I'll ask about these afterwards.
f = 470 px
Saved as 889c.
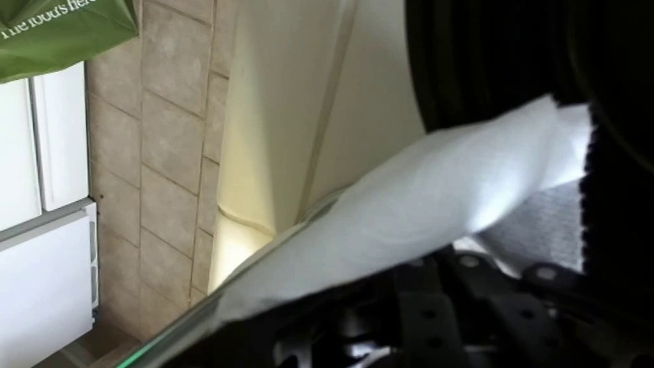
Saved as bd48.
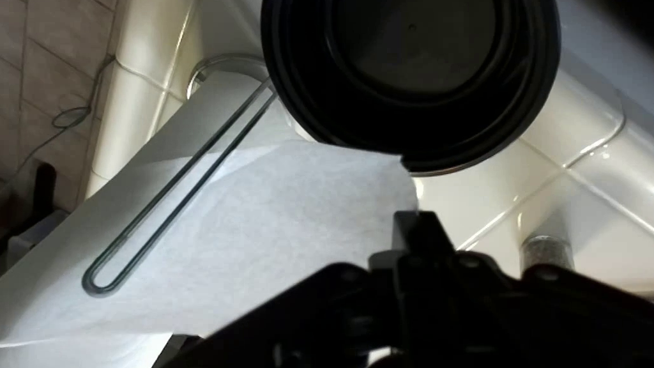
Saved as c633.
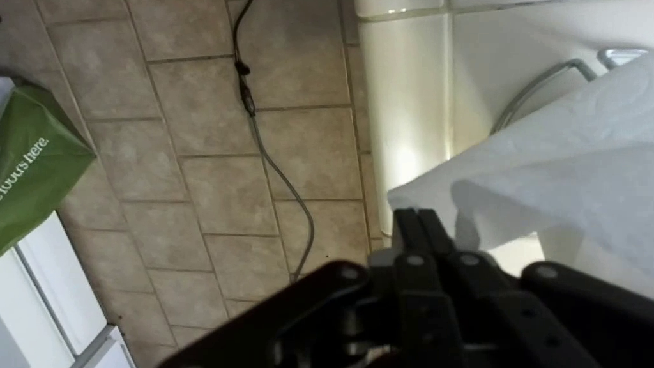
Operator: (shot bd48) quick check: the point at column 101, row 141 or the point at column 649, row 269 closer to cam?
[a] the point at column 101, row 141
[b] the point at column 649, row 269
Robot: [b]
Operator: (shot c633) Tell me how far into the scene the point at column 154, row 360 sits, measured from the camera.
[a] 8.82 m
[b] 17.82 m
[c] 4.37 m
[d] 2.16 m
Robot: [d]
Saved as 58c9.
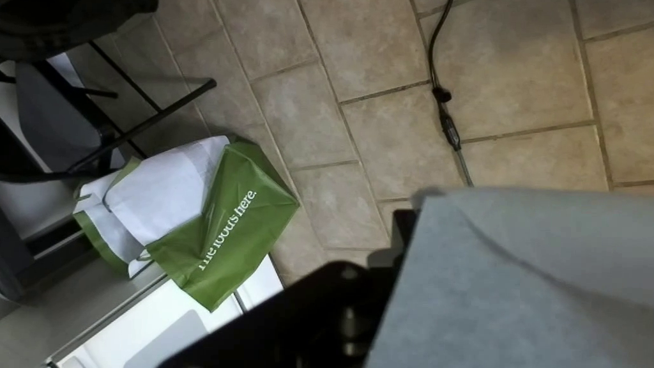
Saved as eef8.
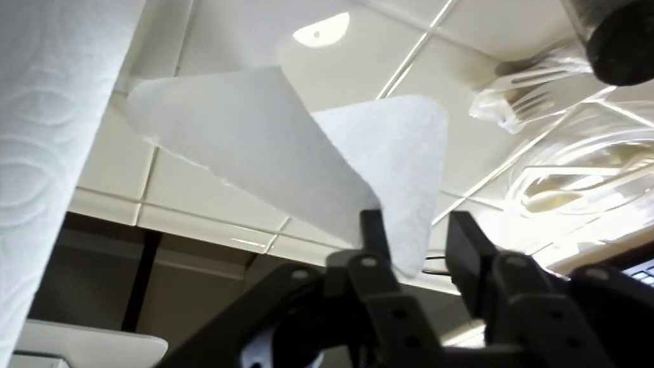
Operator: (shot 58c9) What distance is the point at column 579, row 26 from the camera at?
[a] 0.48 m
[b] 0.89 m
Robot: [b]
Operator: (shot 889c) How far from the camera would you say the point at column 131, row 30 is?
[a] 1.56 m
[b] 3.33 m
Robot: [a]
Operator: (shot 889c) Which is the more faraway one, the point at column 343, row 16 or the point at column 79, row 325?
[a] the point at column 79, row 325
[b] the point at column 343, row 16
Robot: [a]
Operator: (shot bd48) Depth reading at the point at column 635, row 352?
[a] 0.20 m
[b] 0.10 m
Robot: [b]
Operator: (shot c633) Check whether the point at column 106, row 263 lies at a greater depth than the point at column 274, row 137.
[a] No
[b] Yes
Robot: [b]
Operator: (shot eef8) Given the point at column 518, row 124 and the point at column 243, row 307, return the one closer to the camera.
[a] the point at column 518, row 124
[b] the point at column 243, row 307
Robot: [b]
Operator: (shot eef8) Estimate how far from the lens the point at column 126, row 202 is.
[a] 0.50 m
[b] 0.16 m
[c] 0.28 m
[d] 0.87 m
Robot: [a]
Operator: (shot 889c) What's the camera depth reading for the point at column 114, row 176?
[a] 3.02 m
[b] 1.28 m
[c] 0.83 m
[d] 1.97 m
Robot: [d]
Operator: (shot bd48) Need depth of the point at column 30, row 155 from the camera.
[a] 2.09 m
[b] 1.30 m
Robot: [a]
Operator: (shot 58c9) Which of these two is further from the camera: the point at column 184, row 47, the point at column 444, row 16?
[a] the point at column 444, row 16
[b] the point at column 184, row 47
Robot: [b]
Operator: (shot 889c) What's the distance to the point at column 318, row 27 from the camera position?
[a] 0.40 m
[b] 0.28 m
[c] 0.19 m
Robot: [c]
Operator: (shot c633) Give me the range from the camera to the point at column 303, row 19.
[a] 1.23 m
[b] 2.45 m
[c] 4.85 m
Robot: [a]
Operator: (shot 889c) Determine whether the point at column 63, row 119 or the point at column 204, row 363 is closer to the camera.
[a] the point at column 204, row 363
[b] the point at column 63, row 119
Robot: [a]
